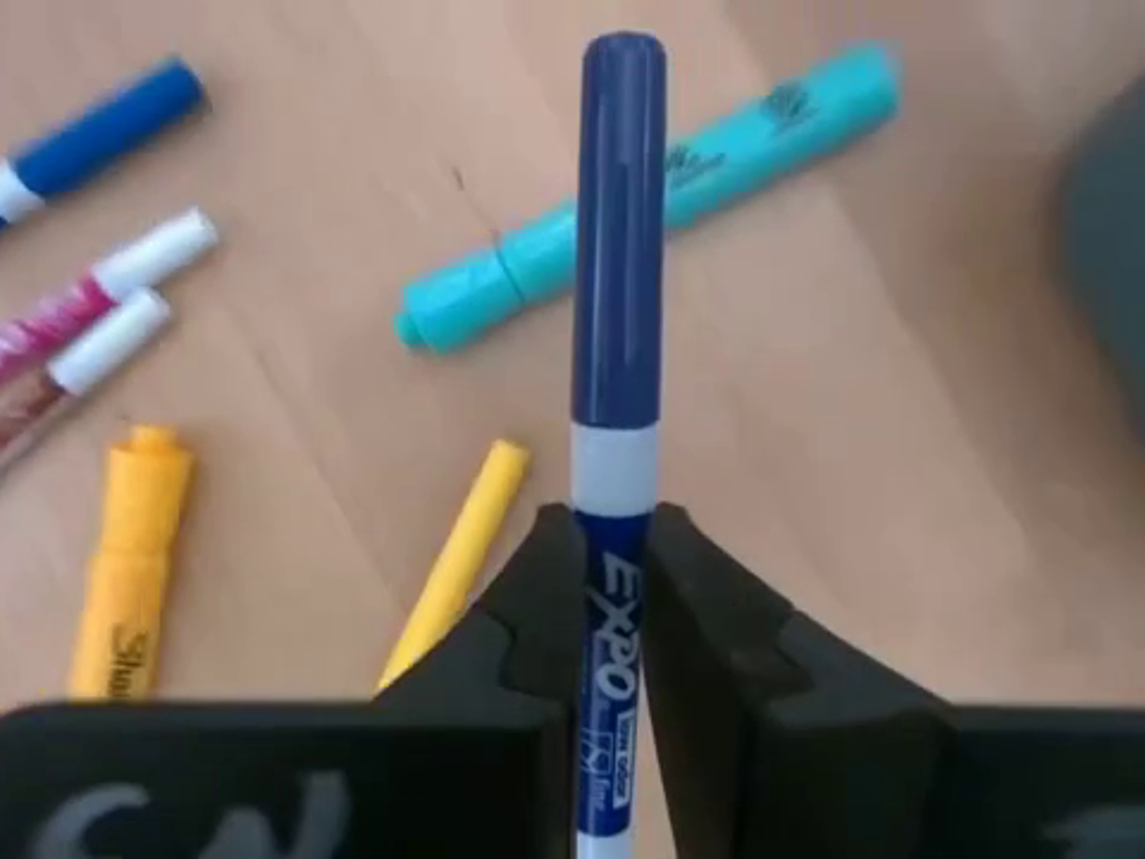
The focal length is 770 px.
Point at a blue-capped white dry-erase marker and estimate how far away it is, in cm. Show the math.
Position in the image: (619, 311)
Edge pixels: (570, 445), (656, 447)
Size in the image = sqrt((656 - 570)^2 + (447 - 445)^2) = 86 px
Real size ≈ 1.1 cm
Distance from the camera = focal length * real size / size in the image = 770 * 1.1 / 86 = 9.8 cm
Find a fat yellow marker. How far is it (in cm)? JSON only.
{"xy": [146, 464], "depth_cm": 17.7}
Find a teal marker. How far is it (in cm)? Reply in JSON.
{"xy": [831, 106], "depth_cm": 16.5}
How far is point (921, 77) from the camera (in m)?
0.181
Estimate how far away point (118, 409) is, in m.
0.191
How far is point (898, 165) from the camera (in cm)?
18.2
